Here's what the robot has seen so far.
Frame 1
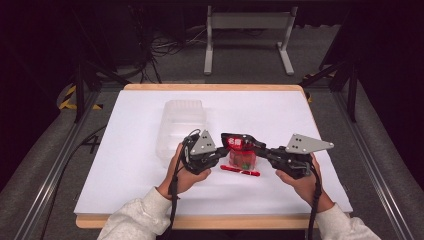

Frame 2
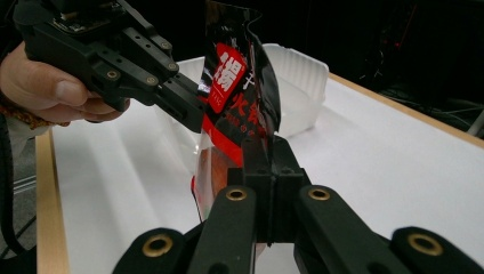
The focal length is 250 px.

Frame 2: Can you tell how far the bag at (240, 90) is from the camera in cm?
10.6cm
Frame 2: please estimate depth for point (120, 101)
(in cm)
18.1cm
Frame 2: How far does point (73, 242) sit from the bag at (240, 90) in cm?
24.2cm
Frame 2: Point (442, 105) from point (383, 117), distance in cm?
166.3cm
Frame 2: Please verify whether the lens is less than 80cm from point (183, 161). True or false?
true
